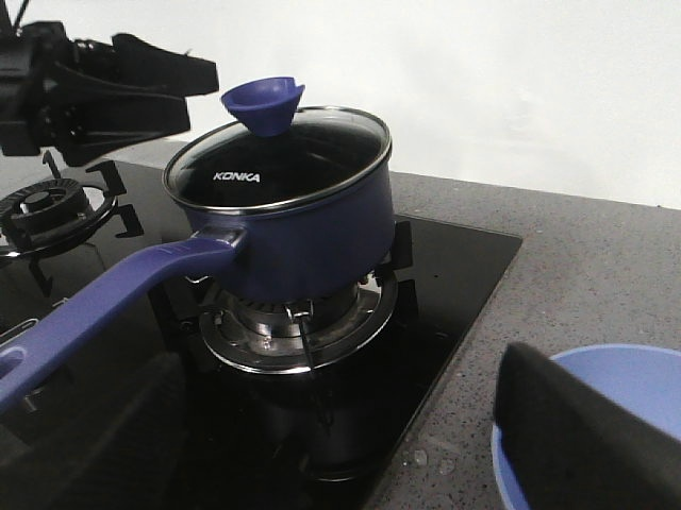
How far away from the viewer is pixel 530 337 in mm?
407

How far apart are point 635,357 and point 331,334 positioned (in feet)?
0.70

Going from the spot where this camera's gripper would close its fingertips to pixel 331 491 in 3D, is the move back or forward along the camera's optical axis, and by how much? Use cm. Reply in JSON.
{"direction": "forward", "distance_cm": 20.3}

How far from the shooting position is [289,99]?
371mm

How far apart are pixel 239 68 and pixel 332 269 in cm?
47.8

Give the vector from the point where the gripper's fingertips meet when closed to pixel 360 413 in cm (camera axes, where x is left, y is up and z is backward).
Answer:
(-1.0, -8.7, -24.8)

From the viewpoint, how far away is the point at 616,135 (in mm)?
514

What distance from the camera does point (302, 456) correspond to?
1.127 feet

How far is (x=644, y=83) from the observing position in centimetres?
47.8

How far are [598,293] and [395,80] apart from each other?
0.33 m

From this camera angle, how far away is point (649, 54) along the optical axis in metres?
0.46

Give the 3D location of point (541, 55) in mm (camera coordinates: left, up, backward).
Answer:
(-192, 184, -513)

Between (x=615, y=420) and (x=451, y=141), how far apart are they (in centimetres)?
56.1

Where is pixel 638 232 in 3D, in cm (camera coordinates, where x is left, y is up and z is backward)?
(-27.8, 1.1, -49.6)

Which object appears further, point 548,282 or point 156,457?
point 548,282

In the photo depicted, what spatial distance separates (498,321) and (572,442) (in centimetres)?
35.7

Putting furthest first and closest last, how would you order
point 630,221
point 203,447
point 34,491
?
point 630,221 → point 203,447 → point 34,491

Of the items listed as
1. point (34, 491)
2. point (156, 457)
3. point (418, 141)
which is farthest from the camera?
point (418, 141)

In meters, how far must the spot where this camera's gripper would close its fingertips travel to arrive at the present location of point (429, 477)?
0.24

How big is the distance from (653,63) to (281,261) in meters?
0.38

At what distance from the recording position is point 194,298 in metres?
0.49

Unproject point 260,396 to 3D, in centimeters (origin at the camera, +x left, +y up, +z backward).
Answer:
(6.3, -11.5, -39.1)

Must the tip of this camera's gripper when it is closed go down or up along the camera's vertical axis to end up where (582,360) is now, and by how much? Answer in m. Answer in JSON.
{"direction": "down", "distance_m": 0.035}

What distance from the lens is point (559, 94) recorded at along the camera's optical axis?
52.2 cm

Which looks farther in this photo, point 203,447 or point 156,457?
point 203,447

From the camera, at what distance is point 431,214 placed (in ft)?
1.90
